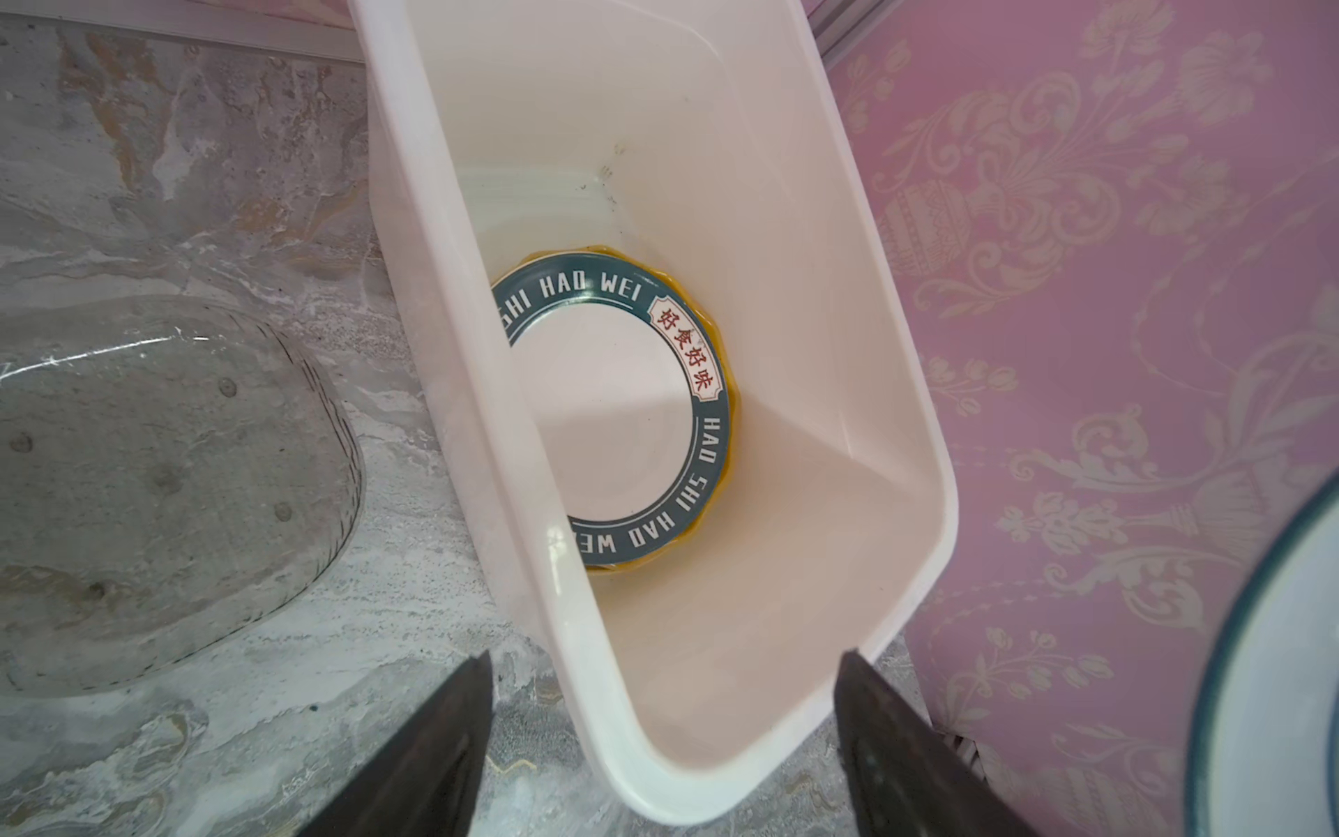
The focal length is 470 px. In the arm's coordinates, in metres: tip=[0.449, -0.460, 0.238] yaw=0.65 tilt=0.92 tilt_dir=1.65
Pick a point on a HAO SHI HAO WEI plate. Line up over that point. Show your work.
HAO SHI HAO WEI plate: at (616, 347)
Going straight down, the gripper lands at: (580, 644)
Gap right in the image ≈ 0.084 m
Gap up in the image ≈ 0.145 m
Image right, in the arm's axes = (cos(yaw), sin(yaw)) = (cos(0.65), sin(0.65)) = (0.796, 0.605)
Image up, in the arm's axes = (-sin(yaw), cos(yaw)) = (-0.605, 0.796)
Move = gap right × image right + gap up × image up = 0.084 × (0.796, 0.605) + 0.145 × (-0.605, 0.796) = (-0.021, 0.166) m
Target = tip + move = (0.449, -0.460) + (-0.021, 0.166) = (0.428, -0.294) m
Distance to move = √((-0.021)² + 0.166²) = 0.167 m
Lined up already (within 0.02 m)? 0.167 ≥ 0.02, so no
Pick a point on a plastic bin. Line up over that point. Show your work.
Plastic bin: at (634, 126)
Going straight down, the gripper lands at: (580, 644)
Gap right in the image ≈ 0.081 m
Gap up in the image ≈ 0.293 m
Image right, in the arm's axes = (cos(yaw), sin(yaw)) = (cos(0.65), sin(0.65)) = (0.796, 0.605)
Image up, in the arm's axes = (-sin(yaw), cos(yaw)) = (-0.605, 0.796)
Move = gap right × image right + gap up × image up = 0.081 × (0.796, 0.605) + 0.293 × (-0.605, 0.796) = (-0.113, 0.282) m
Target = tip + move = (0.449, -0.460) + (-0.113, 0.282) = (0.336, -0.178) m
Distance to move = √((-0.113)² + 0.282²) = 0.304 m
Lined up already (within 0.02 m)? 0.304 ≥ 0.02, so no
